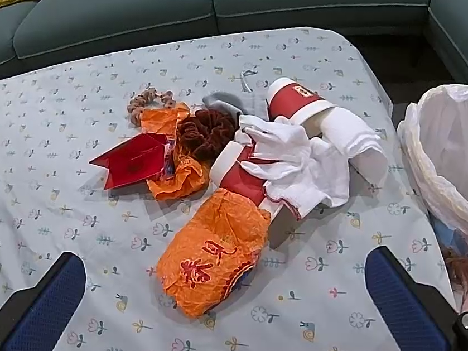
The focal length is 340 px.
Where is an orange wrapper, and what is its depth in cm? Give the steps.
Position in the image: (216, 260)
Opposite edges: (173, 299), (255, 204)
Size in the image = √((255 − 173)² + (299 − 204)²) = 125 px
True size ≈ 12.6 cm
Distance from the camera = focal length × true size / size in the image = 340 × 12.6 / 125 = 34.3 cm
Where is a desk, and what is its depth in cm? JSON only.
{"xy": [9, 179], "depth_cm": 47.2}
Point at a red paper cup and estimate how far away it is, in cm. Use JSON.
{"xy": [291, 104], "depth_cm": 43.6}
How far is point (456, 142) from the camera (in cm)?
48.2
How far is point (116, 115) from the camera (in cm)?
52.7
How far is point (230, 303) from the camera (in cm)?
32.2
